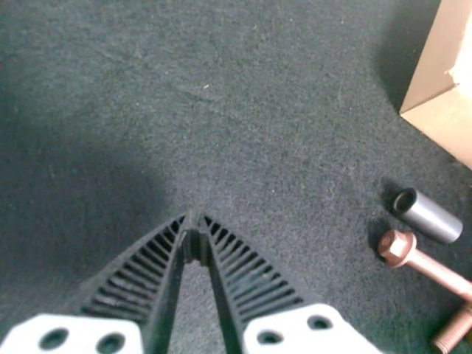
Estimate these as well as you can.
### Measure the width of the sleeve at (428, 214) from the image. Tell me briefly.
To grasp the sleeve at (428, 214), the gripper must open about 0.6 in.

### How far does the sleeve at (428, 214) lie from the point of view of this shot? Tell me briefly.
Relative to the camera, the sleeve at (428, 214) sits at a depth of 6.7 in.

